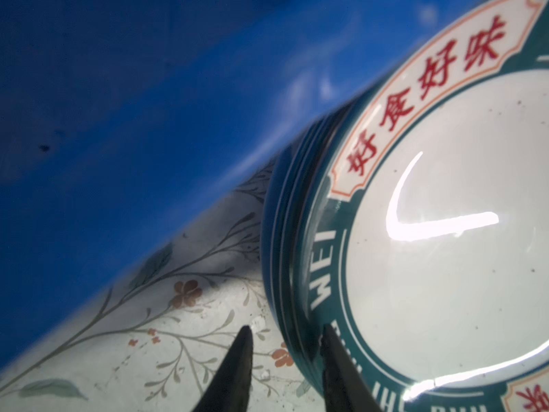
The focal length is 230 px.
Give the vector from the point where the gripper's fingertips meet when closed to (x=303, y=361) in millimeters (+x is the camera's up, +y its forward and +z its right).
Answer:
(-14, 9, 9)

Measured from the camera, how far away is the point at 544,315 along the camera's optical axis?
0.113m

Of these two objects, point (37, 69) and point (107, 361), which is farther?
point (107, 361)

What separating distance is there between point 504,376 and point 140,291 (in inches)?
7.92

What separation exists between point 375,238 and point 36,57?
0.485 ft

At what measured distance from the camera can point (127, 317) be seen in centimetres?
12.0

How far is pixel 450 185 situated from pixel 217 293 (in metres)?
0.123

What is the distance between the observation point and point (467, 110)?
0.085 meters

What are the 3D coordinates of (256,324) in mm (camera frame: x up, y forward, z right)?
(-66, 139, -10)

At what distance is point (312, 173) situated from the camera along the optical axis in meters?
0.081

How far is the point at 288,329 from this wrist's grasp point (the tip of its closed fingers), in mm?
6

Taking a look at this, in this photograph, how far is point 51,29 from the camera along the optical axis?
9.0 cm

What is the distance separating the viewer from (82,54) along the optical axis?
94 millimetres

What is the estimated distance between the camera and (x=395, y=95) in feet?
0.247

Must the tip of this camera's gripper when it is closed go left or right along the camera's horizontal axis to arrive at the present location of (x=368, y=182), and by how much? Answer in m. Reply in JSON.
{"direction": "right", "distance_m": 0.033}

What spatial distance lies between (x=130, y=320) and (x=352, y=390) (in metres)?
0.111

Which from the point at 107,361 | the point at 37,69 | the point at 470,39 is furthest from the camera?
the point at 107,361

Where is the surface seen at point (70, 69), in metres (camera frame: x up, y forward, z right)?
(0.049, 0.094, -0.079)

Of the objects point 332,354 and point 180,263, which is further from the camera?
point 180,263

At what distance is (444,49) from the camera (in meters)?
0.071

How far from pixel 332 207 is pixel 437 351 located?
100 mm

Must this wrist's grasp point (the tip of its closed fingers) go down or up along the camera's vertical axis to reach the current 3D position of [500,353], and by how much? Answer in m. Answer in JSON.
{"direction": "down", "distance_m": 0.025}

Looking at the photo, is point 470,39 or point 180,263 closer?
point 470,39

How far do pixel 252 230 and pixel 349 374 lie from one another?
78mm

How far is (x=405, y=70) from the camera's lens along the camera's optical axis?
0.072 metres

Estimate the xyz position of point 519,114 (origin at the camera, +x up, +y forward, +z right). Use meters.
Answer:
(0.034, 0.087, 0.097)

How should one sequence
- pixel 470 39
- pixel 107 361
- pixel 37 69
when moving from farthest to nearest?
pixel 107 361 → pixel 37 69 → pixel 470 39
